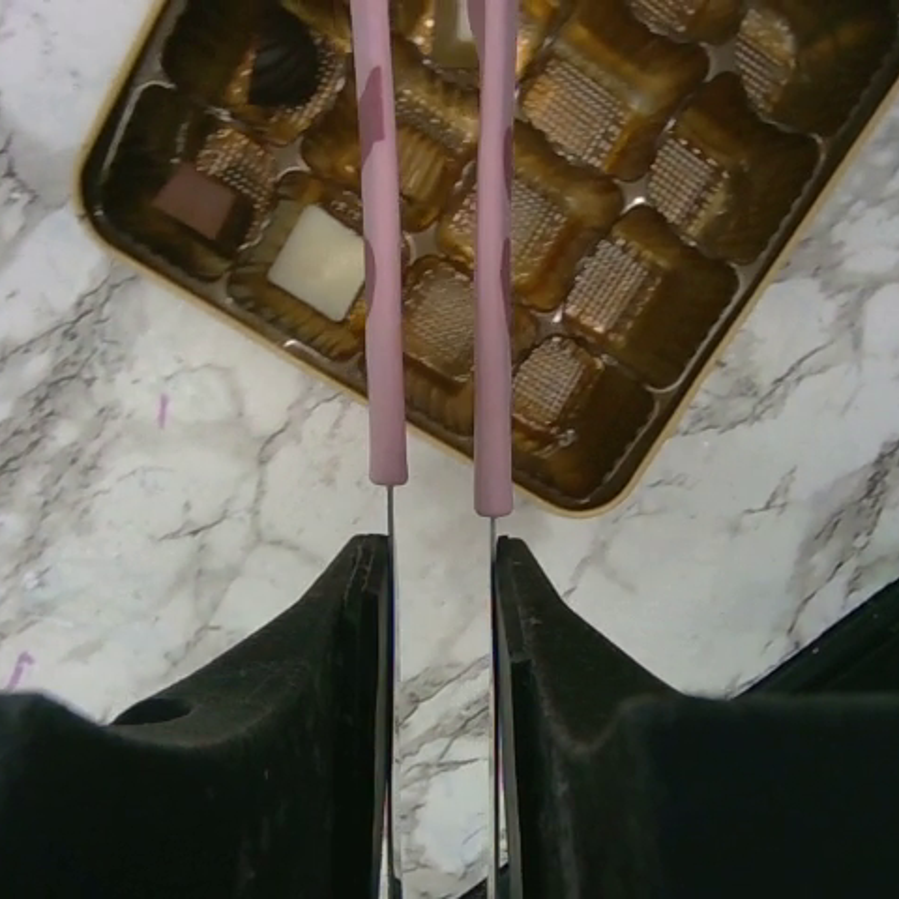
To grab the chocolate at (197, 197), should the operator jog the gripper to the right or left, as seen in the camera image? Left
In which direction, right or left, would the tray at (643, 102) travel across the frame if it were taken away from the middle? Right
